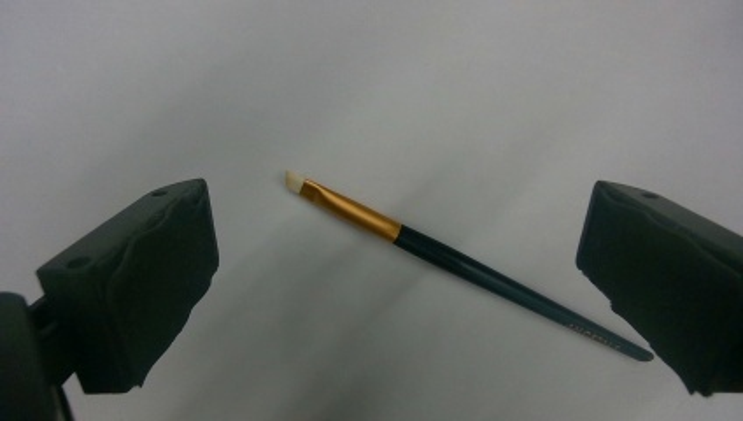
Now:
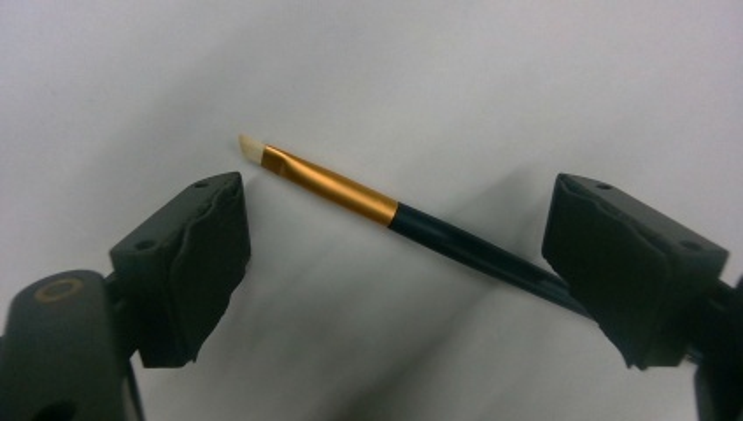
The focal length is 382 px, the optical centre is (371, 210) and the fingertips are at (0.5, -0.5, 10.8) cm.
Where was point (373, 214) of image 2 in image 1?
[381, 232]
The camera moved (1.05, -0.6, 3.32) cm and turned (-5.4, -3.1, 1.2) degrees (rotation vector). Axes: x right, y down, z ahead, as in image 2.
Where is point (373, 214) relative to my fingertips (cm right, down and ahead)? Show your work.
Match in image 1: (381, 232)
Lens distortion: small
Without the rotation = (381, 232) rotated by (5.4, 3.1, -1.2) degrees = (402, 196)
Shift in x = 402 - 373 = 29 px
Pixels from centre = 402 - 371 = 31 px
Depth = (focal length * move right - pixels from centre * move ahead) / shift = (382 * 1.05 - 31 * 3.32) / 29 = (401.1 - 102.92) / 29 = 298.18 / 29 = 10.3 cm
Right of the camera = (x - centre x) * depth / focal length = (373 - 371) * 10.3 / 382 = 0.1 cm
Down from the camera = (y - centre y) * depth / focal length = (214 - 210) * 10.3 / 382 = 0.1 cm
From the fingertips = (right, down, depth) - fingertips = (0.1, 0.1, 10.3) - (0.5, -0.5, 10.8) = (-0.4, 0.6, -0.5) cm
Would the fingertips close on that exact spot? yes
